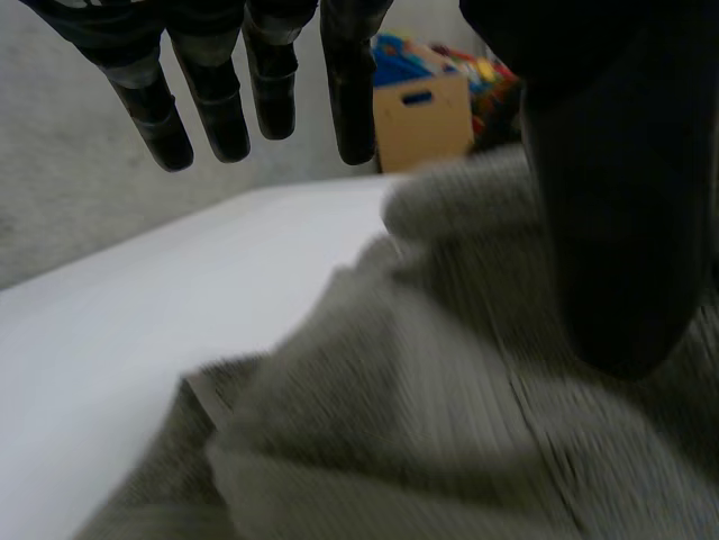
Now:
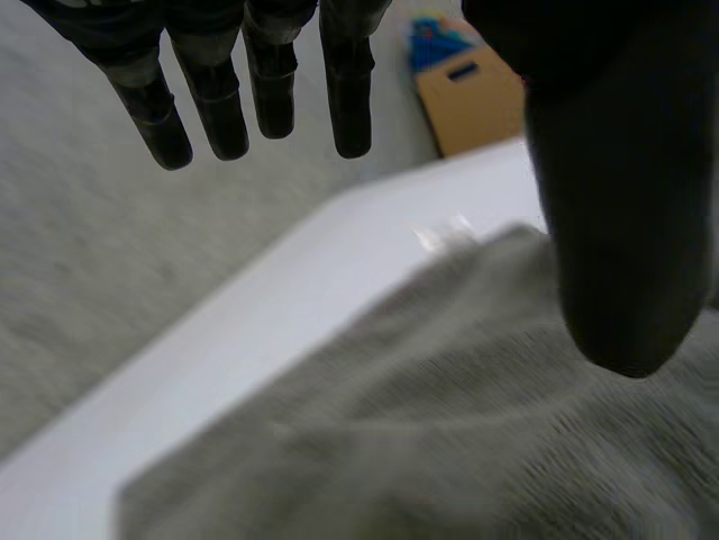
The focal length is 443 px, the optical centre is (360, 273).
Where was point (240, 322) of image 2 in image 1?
[71, 306]
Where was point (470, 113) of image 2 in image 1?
[417, 141]
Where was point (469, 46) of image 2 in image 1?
[427, 74]
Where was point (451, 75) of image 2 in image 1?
[405, 100]
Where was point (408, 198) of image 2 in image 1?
[324, 205]
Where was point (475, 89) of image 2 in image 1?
[427, 119]
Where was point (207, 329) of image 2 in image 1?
[29, 307]
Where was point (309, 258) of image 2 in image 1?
[191, 247]
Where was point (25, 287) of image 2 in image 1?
out of view
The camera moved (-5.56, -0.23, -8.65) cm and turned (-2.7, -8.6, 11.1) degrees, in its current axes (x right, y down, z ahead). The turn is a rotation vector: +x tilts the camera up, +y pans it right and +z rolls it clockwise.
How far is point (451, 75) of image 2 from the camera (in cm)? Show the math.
Match in image 1: (405, 100)
Lens distortion: small
Without the rotation = (405, 100) rotated by (2.7, 8.6, -11.1) degrees = (437, 59)
Shift in y = 59 - 75 = -16 px
Pixels from centre = 59 - 273 = -214 px
Depth = (focal length · move down - pixels from centre · move ahead) / shift = (443 · (-0.23) - (-214) · (-8.65)) / (-16) = (-101.89 - 1851.1) / (-16) = -1952.99 / (-16) = 122.1 cm
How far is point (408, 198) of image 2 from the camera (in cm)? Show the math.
Match in image 1: (324, 205)
Lens distortion: small
Without the rotation = (324, 205) rotated by (2.7, 8.6, -11.1) degrees = (376, 186)
Shift in x = 376 - 408 = -32 px
Pixels from centre = 376 - 360 = 16 px
Depth = (focal length · move right - pixels from centre · move ahead) / shift = (443 · (-5.56) - 16 · (-8.65)) / (-32) = (-2463.08 - (-138.4)) / (-32) = -2324.68 / (-32) = 72.6 cm
